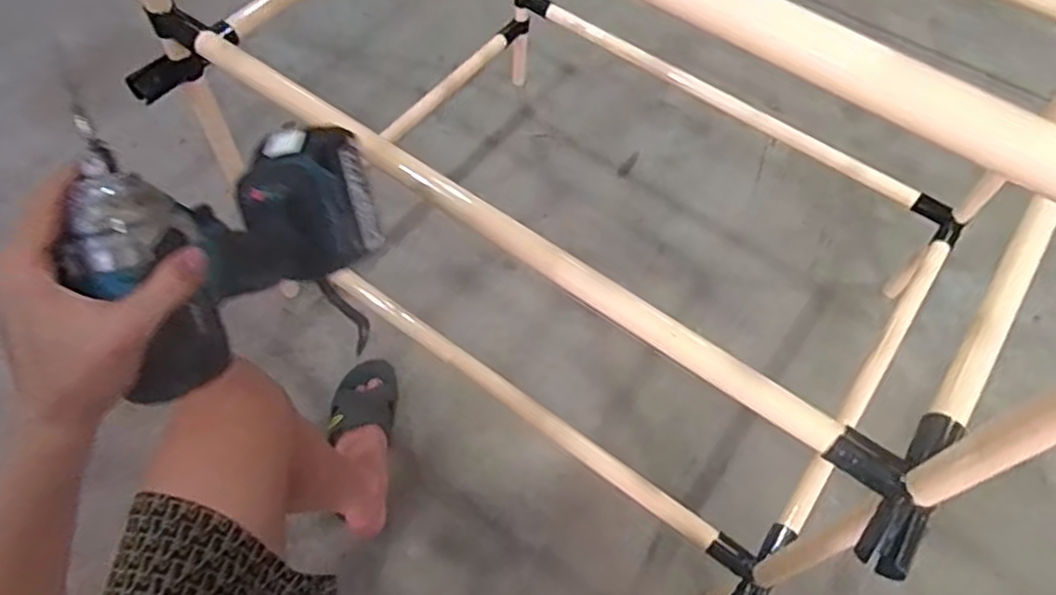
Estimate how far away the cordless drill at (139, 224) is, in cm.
50.5
